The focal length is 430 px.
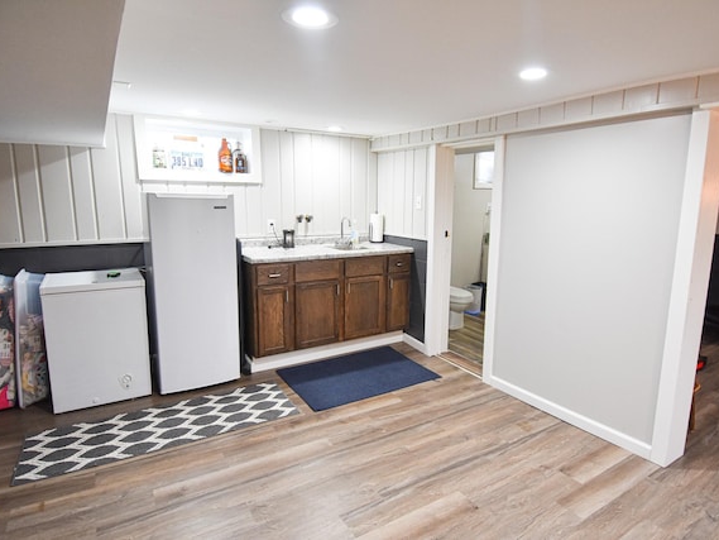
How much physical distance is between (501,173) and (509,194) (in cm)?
17

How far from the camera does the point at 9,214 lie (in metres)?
3.08

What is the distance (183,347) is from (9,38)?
2.32 m

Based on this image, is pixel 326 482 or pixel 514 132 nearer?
pixel 326 482

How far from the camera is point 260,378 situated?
348 centimetres

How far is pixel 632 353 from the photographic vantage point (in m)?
2.43

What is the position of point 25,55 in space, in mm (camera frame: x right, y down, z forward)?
(-968, -624, 1274)

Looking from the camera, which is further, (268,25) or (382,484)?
(382,484)

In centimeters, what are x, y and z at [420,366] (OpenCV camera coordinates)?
(53, 83, 372)

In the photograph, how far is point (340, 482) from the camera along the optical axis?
221 centimetres

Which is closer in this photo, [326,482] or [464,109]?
[326,482]

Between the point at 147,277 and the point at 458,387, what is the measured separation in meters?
2.47

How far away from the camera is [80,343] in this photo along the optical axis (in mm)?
2845

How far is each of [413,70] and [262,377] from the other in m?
2.56

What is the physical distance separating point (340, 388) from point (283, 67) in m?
2.24

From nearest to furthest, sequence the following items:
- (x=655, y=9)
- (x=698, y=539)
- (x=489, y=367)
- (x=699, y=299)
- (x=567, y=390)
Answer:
(x=655, y=9) → (x=698, y=539) → (x=699, y=299) → (x=567, y=390) → (x=489, y=367)

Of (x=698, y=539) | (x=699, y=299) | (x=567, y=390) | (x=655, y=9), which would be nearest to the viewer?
(x=655, y=9)

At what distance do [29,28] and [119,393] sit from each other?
2.55 m

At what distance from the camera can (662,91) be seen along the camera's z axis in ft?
6.99

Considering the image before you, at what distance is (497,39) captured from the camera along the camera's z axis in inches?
63.3

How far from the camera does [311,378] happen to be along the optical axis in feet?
11.3

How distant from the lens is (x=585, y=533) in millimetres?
1869

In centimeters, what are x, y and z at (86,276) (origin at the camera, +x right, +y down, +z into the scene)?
(-196, 5, 315)
